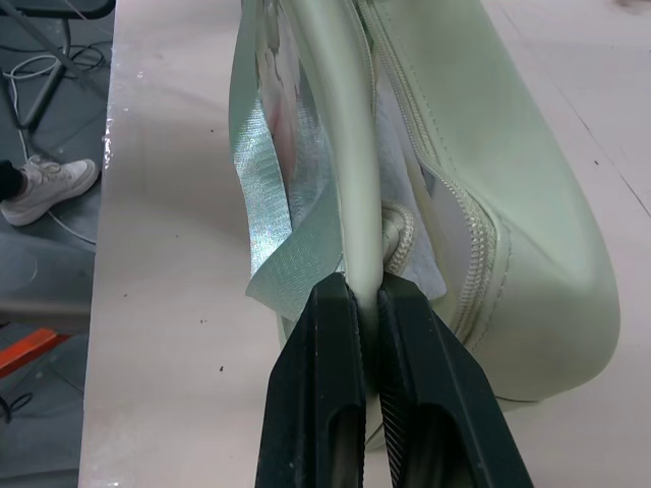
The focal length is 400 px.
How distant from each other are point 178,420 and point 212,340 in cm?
4.5

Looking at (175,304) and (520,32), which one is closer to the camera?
(175,304)

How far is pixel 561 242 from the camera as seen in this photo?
101mm

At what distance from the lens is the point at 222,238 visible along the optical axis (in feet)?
0.87

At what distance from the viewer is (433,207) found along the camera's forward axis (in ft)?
0.35

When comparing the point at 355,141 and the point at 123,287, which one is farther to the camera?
the point at 123,287

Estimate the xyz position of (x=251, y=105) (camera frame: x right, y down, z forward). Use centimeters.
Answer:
(-3.4, -6.9, 19.6)

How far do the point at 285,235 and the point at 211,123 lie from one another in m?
0.19

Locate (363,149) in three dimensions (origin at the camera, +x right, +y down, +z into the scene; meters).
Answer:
(0.009, -0.020, 0.087)

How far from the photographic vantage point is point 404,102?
12.0 centimetres

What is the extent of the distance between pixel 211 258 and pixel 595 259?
0.686 ft

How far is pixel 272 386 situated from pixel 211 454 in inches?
6.52

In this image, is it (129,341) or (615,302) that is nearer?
(615,302)

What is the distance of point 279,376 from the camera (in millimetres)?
67

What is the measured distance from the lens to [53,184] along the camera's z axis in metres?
1.05

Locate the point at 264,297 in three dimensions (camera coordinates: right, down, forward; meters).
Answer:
(-0.022, 0.020, 0.156)

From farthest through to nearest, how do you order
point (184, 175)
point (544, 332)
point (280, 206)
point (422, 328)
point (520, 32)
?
1. point (520, 32)
2. point (184, 175)
3. point (280, 206)
4. point (544, 332)
5. point (422, 328)

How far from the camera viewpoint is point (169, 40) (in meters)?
0.37

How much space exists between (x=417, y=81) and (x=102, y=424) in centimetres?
22.0

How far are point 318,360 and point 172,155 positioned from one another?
0.27m

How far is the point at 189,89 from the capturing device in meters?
0.34

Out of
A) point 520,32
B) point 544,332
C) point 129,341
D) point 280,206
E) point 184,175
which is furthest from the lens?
point 520,32

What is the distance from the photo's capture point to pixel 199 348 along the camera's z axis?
8.96 inches
